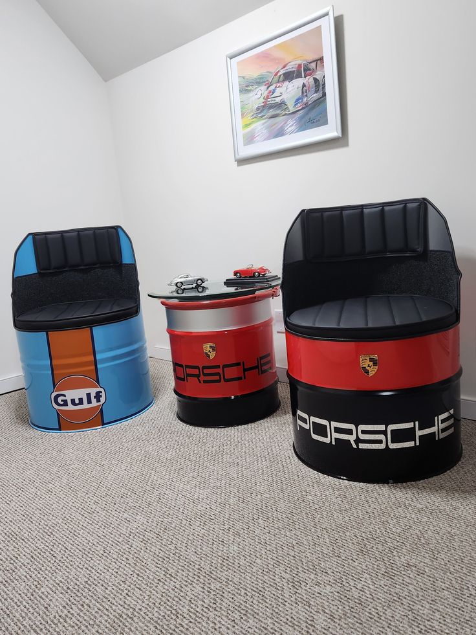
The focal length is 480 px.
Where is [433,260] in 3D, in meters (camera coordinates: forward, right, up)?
(1.72, 0.70, 0.20)

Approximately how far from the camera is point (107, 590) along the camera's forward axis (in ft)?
3.94

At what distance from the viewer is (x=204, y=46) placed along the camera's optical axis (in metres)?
2.63

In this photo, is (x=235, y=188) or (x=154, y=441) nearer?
(x=154, y=441)

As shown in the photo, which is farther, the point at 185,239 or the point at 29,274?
the point at 185,239

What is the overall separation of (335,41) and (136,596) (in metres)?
2.20

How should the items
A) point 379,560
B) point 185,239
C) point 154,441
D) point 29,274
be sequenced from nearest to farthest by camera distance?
point 379,560
point 154,441
point 29,274
point 185,239

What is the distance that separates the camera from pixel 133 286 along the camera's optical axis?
2.47m

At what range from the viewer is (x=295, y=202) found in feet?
7.98

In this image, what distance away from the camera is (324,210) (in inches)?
73.0

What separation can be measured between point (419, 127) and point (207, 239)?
135cm

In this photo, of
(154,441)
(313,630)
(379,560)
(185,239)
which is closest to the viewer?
(313,630)

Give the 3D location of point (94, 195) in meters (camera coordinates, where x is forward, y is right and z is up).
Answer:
(3.26, -0.97, 0.83)

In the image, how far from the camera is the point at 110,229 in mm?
2500

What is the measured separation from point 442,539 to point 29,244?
220 cm

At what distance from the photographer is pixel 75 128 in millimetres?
3148

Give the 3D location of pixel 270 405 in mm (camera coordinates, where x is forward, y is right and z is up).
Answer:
(2217, 151, -407)

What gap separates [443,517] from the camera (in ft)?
4.42

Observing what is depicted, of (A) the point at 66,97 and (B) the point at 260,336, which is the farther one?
(A) the point at 66,97

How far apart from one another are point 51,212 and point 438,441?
261cm

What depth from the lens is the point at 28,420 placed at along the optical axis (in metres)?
2.43

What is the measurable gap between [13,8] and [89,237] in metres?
1.55

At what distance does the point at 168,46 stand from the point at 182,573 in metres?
2.74
